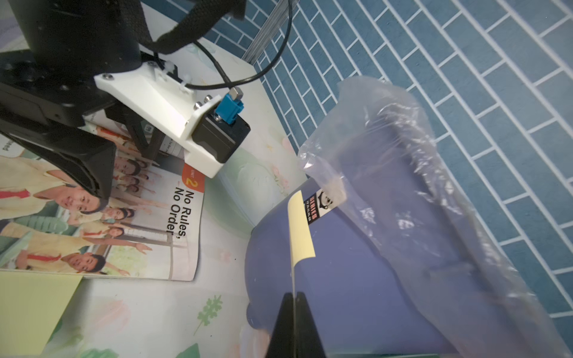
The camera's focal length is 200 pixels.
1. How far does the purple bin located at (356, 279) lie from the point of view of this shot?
About 16.4 cm.
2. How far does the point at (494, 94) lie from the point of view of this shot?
About 37.4 cm.
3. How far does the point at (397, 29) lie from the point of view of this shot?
About 46.0 cm.
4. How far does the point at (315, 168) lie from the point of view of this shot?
About 18.8 cm.
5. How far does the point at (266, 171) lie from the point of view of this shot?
About 47.3 cm.
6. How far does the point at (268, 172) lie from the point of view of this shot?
About 47.8 cm.
